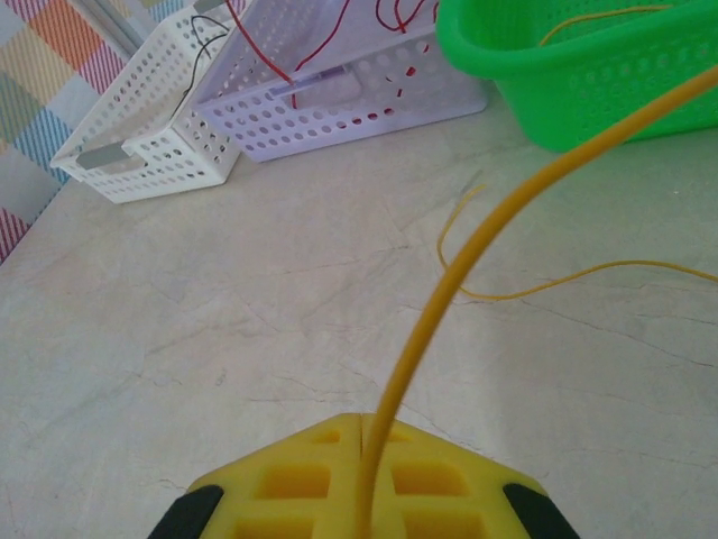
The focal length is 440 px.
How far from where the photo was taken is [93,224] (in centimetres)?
55.3

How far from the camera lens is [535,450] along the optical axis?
19.9 centimetres

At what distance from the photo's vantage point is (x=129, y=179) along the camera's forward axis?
0.478 m

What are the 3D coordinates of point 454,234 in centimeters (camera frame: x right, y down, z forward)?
(6.6, -2.4, 28.7)

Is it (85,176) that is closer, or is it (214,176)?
(214,176)

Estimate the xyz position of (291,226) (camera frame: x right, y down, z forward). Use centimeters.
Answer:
(-5.2, -3.7, 36.9)

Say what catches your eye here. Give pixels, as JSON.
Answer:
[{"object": "orange-yellow cable", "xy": [471, 258]}]

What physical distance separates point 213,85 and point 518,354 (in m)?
0.357

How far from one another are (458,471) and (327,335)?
0.224m

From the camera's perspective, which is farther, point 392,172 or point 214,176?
point 214,176

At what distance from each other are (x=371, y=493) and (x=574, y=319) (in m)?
0.196

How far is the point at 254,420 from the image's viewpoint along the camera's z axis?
0.913 ft

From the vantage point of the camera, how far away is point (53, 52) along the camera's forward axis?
722 mm

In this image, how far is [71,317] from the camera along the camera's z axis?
45.3 centimetres

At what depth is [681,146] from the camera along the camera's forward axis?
0.811 feet

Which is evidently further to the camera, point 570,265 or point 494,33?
point 494,33

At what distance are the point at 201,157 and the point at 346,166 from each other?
14.8 centimetres

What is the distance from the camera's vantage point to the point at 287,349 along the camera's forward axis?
0.298m
